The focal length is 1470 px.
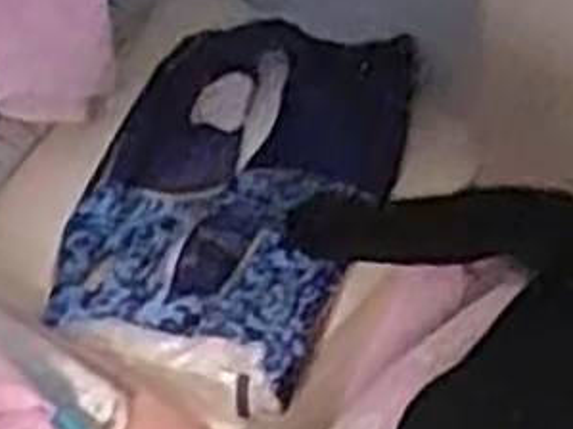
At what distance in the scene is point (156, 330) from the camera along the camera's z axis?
24.31 inches

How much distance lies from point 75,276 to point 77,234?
0.024 m

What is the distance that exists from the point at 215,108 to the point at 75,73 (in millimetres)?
65

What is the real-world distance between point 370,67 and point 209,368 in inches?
6.74

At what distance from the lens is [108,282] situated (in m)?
0.636

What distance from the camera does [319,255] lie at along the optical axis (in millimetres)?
629

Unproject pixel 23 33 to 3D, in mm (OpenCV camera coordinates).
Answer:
(-119, -83, 675)

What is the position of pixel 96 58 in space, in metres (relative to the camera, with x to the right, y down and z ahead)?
(-0.087, -0.072, 0.681)

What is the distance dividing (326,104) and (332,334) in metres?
0.113

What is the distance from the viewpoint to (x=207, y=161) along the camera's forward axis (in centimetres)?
67.5

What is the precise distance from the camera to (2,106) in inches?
26.27

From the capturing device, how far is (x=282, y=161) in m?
0.672

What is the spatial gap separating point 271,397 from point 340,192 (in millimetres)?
103

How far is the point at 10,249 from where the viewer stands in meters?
0.662

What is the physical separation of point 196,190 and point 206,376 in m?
0.098

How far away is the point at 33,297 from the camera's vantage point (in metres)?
0.653

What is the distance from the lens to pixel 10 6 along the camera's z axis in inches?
26.82

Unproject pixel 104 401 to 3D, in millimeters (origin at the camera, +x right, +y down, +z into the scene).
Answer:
(-70, 72, 575)
